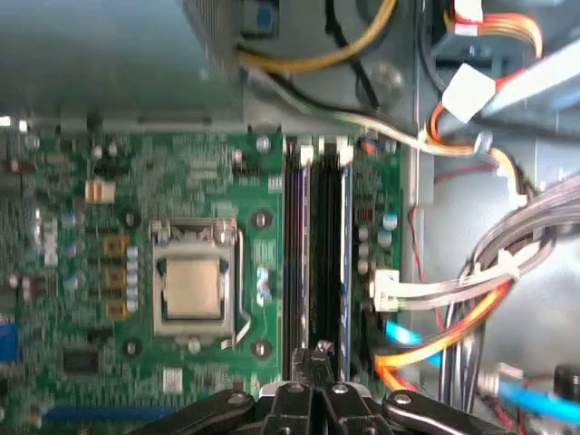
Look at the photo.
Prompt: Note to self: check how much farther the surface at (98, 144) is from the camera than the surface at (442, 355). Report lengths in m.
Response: 0.038

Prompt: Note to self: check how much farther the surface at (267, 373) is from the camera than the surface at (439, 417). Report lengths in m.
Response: 0.126

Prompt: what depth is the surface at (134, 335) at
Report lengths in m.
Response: 0.209

